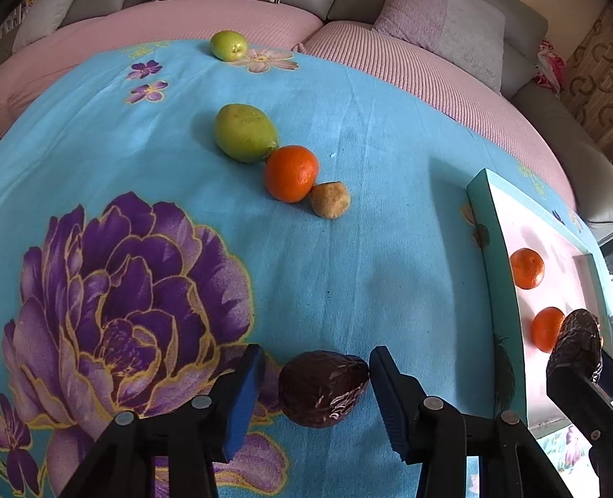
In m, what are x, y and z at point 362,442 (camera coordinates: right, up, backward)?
(0.027, -0.094, -0.105)

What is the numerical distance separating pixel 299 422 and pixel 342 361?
3.2 centimetres

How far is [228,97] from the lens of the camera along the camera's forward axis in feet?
0.674

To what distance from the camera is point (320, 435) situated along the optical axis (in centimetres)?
10.4

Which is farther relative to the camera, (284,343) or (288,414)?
(284,343)

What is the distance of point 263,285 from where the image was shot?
134mm

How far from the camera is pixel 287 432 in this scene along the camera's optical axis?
102 millimetres

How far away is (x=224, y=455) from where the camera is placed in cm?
5.6

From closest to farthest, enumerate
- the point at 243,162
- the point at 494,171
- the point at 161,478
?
the point at 161,478, the point at 243,162, the point at 494,171

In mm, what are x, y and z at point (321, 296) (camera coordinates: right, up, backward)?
(8, -25, -138)

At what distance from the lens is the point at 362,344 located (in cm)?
13.0

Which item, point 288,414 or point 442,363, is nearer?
point 288,414

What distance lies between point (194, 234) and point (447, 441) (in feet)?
0.472

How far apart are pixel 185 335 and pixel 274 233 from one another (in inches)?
2.88

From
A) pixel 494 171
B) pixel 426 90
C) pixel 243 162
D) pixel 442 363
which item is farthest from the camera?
pixel 426 90

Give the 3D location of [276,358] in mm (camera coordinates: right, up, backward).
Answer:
(-14, -51, -118)

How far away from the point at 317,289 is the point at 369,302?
0.099ft

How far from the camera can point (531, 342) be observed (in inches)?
6.26

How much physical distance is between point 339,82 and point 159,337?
0.977 feet

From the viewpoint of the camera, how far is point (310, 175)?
0.505ft

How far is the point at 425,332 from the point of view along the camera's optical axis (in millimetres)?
142

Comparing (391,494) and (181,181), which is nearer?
(391,494)

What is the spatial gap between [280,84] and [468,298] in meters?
0.255
